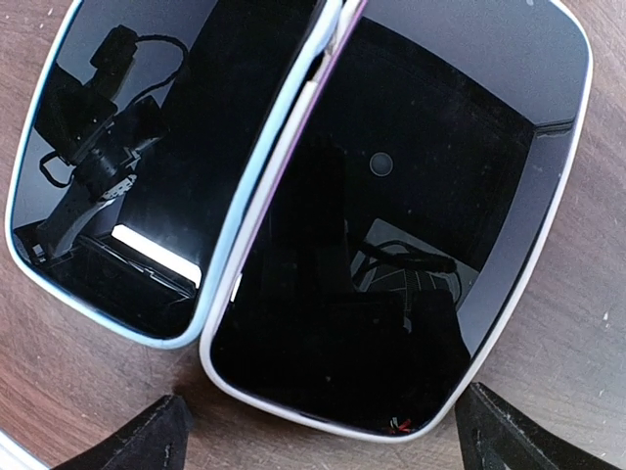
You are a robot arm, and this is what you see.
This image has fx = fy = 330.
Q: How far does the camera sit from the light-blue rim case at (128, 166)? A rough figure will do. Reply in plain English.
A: Depth: 73 millimeters.
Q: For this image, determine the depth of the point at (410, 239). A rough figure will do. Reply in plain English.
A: 86 millimeters, roughly.
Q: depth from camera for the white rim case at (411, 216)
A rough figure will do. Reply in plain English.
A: Somewhere near 85 millimeters.
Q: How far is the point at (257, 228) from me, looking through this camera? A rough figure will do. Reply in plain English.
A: Maybe 77 millimeters.
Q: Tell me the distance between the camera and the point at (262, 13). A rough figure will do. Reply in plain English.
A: I'd estimate 69 millimeters.
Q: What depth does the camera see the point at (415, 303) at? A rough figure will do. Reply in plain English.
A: 86 millimeters or so.
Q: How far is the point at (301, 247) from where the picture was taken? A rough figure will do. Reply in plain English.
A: About 82 millimeters from the camera.
